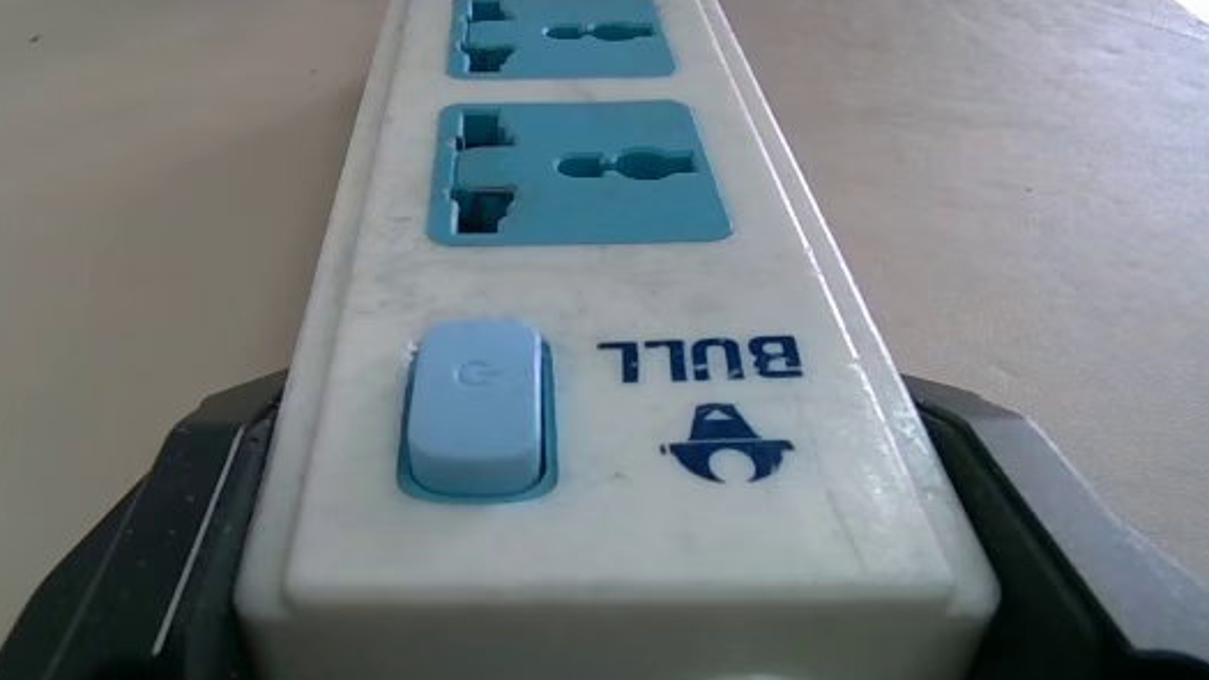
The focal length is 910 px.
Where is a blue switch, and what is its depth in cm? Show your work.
Position in the image: (477, 432)
Edges: (406, 409), (549, 409)
Span in the image = 549 − 406 = 143 px
Real span ≈ 1.2 cm
Distance from the camera = focal length × real span ÷ span in the image = 910 × 1.2 ÷ 143 = 7.6 cm
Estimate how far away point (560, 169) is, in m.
0.114
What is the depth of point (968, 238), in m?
0.154
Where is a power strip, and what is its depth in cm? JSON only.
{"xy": [606, 512], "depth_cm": 6.9}
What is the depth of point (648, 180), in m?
0.108
